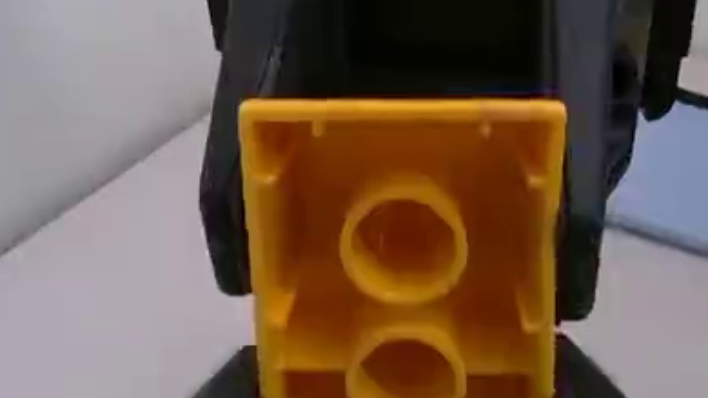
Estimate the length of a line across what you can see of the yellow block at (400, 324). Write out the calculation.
Real size ≈ 3.1 cm
Endpoints: (256, 324), (552, 324)
Apparent size = 552 - 256 = 296 px
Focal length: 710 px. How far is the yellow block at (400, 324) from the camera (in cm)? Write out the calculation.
Distance from the camera = focal length · real size / apparent size = 710 · 3.1 / 296 = 7.4 cm
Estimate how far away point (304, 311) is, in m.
0.080
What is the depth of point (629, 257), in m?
0.525
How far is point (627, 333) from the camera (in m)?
0.454
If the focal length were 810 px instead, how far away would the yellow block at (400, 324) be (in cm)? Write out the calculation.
Distance from the camera = focal length · real size / apparent size = 810 · 3.1 / 296 = 8.5 cm
